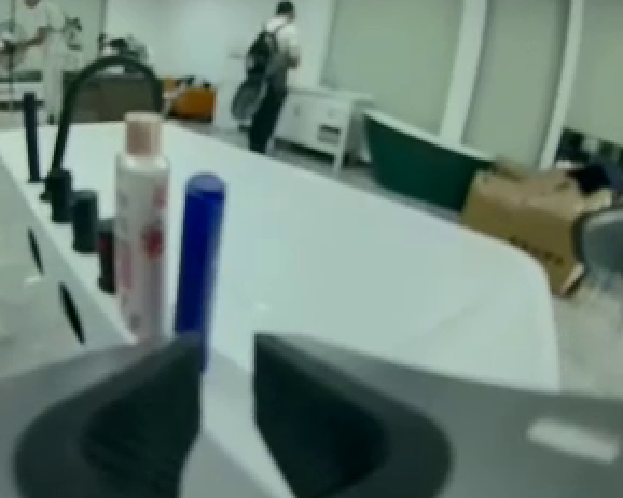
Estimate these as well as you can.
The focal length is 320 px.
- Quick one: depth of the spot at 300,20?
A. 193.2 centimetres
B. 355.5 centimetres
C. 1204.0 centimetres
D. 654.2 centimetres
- B.
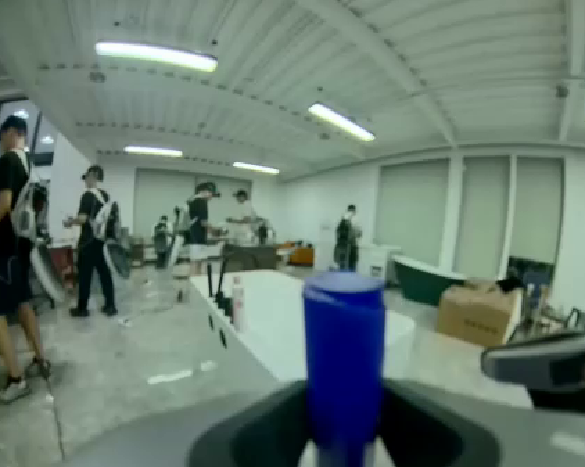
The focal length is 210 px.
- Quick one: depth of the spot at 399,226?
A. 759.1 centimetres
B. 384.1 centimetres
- B.
